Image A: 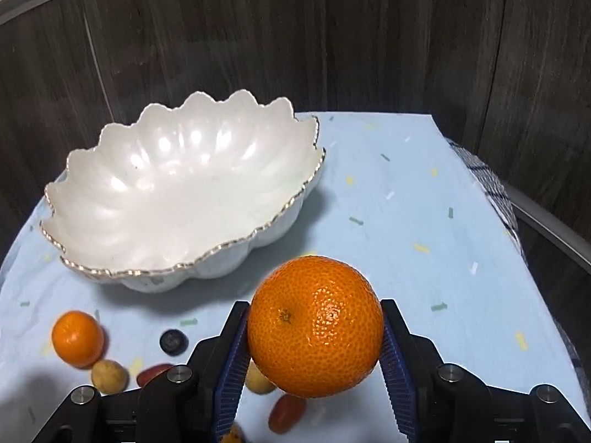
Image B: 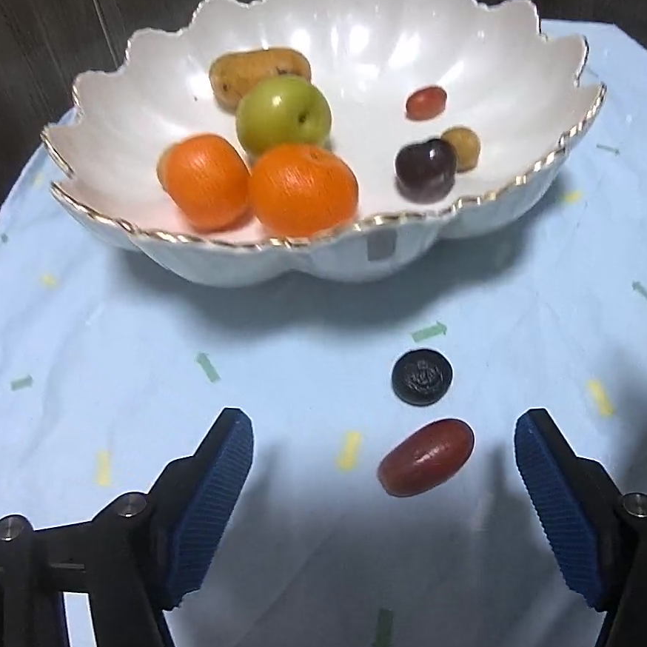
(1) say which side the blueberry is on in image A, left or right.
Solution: left
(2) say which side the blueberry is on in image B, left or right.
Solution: right
